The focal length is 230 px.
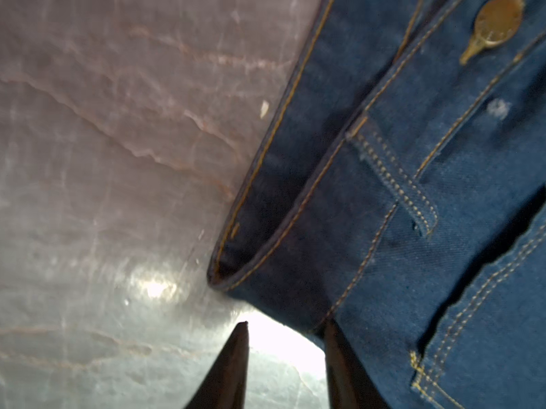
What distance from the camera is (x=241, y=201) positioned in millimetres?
103

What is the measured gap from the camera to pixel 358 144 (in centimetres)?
9.1

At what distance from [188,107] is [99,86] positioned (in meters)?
0.034

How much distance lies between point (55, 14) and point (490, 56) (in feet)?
0.549

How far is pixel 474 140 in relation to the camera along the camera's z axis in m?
0.090

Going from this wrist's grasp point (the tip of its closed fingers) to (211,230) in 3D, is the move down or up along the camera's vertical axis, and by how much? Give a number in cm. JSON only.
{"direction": "up", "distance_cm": 3.9}

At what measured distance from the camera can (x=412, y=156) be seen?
0.092m

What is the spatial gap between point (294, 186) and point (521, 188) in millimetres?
100

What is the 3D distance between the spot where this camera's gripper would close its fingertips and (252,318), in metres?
0.025

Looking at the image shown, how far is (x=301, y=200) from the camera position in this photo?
9.5 cm

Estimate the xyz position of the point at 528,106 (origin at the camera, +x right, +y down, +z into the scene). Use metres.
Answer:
(0.105, -0.038, 0.088)

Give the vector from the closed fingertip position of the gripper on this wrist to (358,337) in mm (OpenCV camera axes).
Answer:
(34, 6, 9)

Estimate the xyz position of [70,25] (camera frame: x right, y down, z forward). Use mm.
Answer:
(-75, -63, 90)

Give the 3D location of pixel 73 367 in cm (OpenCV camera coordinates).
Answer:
(-8.9, 6.8, 10.9)

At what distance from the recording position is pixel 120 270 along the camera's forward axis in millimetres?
105

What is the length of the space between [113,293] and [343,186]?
10.9cm

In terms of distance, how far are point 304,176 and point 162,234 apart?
67 mm

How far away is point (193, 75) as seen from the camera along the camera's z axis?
97 millimetres

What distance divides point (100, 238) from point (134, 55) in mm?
72

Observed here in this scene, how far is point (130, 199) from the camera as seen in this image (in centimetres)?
10.1

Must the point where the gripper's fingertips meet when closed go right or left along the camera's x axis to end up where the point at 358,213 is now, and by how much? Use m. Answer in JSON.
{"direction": "right", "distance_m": 0.031}

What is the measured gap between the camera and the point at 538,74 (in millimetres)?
87
